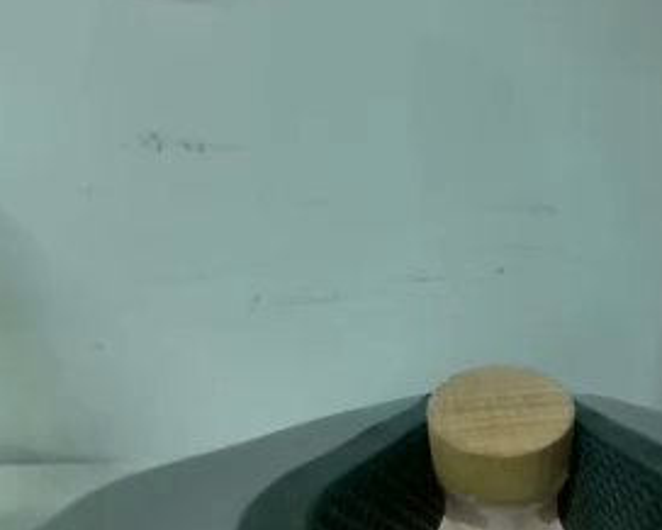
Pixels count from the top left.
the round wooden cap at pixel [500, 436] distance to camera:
8.3 cm
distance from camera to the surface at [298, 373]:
40.6 cm
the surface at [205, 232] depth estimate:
37.0 cm
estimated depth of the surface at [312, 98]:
36.6 cm
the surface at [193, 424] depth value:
39.3 cm
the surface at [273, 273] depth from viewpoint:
38.7 cm
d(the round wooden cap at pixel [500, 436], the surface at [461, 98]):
40.8 cm
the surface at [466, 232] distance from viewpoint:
41.9 cm
